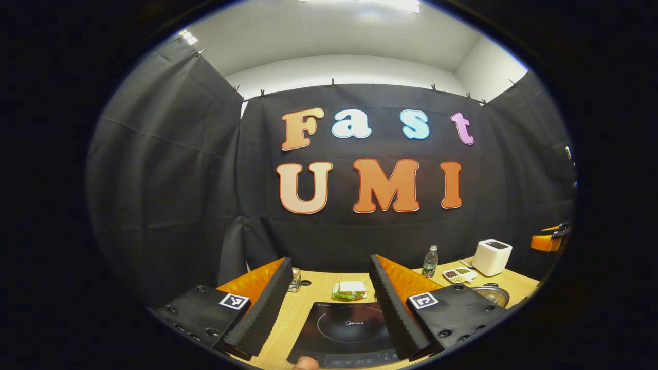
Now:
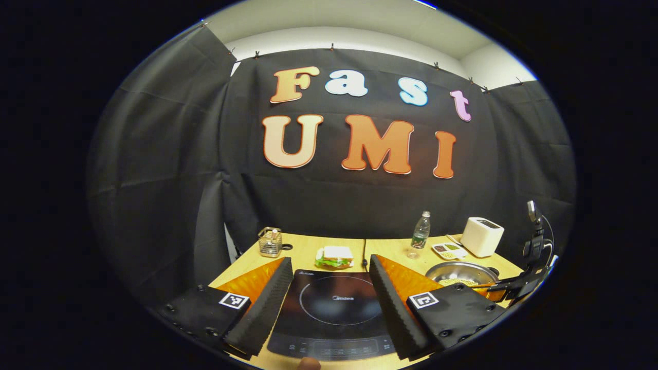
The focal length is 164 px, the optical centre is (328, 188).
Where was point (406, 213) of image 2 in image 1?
[418, 246]
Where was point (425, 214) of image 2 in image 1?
[433, 247]
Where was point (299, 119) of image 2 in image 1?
[310, 167]
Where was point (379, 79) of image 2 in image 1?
[381, 116]
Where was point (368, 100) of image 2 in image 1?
[373, 141]
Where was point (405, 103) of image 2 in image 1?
[408, 138]
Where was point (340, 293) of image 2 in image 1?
[353, 319]
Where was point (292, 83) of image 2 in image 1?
[300, 128]
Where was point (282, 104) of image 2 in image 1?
[293, 151]
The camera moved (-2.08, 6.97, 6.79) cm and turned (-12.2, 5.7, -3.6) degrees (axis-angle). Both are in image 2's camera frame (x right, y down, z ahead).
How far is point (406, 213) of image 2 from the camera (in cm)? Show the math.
Match in image 1: (418, 246)
Lens distortion: too large to triangulate
Depth by eye: about 83.6 cm
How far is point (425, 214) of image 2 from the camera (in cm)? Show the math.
Match in image 1: (433, 247)
Lens distortion: too large to triangulate
Depth by eye: about 55.3 cm
